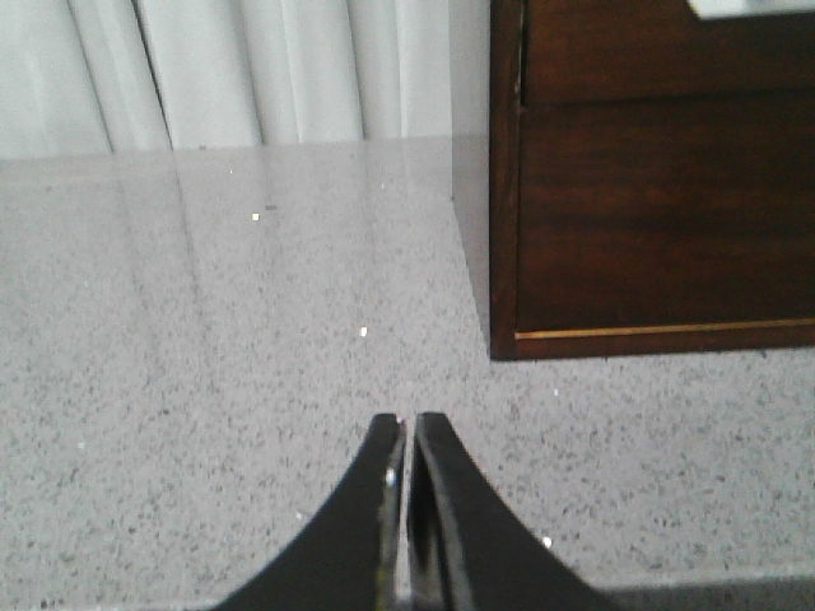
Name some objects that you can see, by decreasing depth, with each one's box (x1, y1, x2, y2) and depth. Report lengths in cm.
1. white curtain: [0, 0, 451, 159]; 75.3 cm
2. dark brown wooden cabinet: [489, 0, 815, 359]; 26.1 cm

